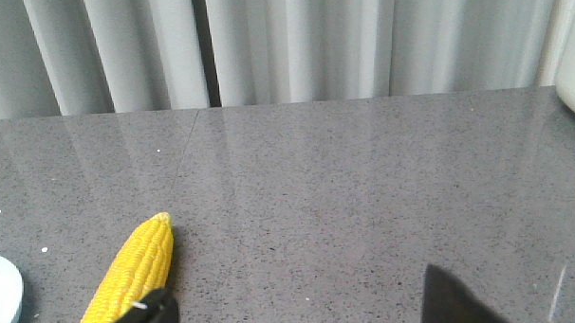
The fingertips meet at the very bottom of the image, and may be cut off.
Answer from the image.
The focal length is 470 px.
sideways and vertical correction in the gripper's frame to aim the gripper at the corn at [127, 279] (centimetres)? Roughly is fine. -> 13 cm left, 12 cm down.
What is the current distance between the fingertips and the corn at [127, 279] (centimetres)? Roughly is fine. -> Approx. 28 cm.
